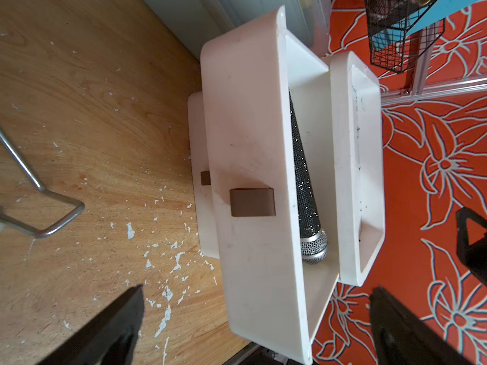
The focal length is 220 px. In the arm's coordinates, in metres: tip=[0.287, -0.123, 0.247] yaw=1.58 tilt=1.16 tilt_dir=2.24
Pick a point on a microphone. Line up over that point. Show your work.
Microphone: at (313, 234)
Where the gripper would land: (35, 245)
Offset right in the image ≈ 0.198 m
Offset up in the image ≈ -0.002 m
Image right, in the arm's axes = (cos(yaw), sin(yaw)) = (cos(1.58), sin(1.58)) = (-0.009, 1.000)
Image up, in the arm's axes = (-sin(yaw), cos(yaw)) = (-1.000, -0.009)
Move = offset right * image right + offset up * image up = 0.198 * (-0.009, 1.000) + (-0.002) * (-1.000, -0.009) = (0.000, 0.198) m
New position = tip + move = (0.287, -0.123) + (0.000, 0.198) = (0.287, 0.075) m
Length of the move = sqrt(0.000^2 + 0.198^2) = 0.198 m
Already lined up (within 0.02 m)? 0.198 >= 0.02, so no
